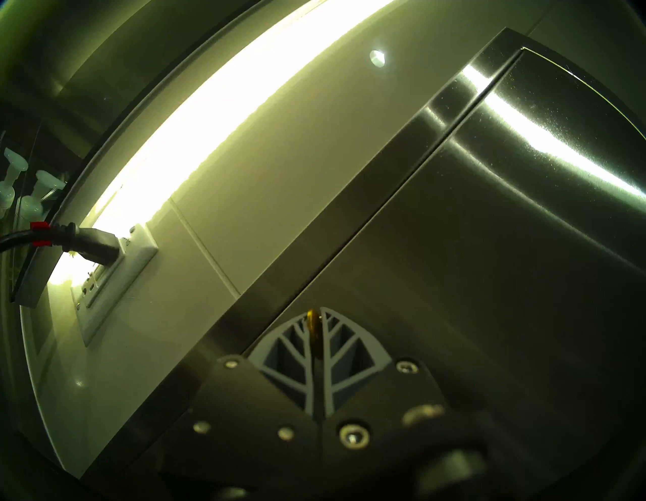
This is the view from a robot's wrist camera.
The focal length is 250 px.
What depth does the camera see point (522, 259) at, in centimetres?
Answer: around 10.5 cm
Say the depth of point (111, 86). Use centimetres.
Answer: around 14.4 cm
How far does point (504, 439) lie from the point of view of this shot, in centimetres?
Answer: around 8.4 cm
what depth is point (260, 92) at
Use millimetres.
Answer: around 207 mm
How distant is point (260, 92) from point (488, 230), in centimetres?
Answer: around 21.1 cm
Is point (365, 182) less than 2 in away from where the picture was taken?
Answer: no
